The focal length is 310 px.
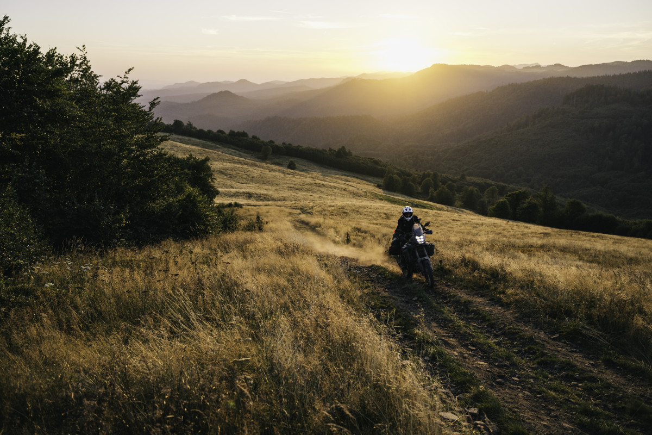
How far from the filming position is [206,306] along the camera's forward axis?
551 centimetres

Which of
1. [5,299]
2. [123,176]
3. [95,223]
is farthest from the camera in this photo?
[123,176]

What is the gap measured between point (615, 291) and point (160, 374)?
29.2ft

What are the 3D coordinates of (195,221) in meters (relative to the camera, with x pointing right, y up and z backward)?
(-6.80, -0.18, -16.09)

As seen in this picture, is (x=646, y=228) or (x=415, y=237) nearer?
(x=415, y=237)

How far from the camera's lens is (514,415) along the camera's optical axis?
3.83 meters

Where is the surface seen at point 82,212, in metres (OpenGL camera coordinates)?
(-8.73, 0.18, -11.09)

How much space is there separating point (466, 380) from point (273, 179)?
58.6 m

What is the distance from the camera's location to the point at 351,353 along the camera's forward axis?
398cm

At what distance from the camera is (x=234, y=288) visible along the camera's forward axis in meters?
6.24

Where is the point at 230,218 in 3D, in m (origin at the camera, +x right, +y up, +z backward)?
(-6.40, -0.09, -20.66)

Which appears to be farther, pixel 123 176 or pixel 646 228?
pixel 646 228

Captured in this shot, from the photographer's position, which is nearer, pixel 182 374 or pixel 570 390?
pixel 182 374

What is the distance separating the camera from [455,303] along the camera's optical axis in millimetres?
7758

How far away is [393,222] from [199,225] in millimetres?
20545

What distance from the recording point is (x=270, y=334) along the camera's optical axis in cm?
446

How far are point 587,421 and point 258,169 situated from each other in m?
68.1

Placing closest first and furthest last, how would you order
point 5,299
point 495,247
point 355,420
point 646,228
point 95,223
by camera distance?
1. point 355,420
2. point 5,299
3. point 95,223
4. point 495,247
5. point 646,228

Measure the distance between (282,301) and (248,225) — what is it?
54.9 feet

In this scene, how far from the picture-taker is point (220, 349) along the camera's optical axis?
3652mm

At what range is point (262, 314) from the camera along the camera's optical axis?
5293 millimetres

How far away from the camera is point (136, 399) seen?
9.74 feet

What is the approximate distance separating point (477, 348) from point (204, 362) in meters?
4.62
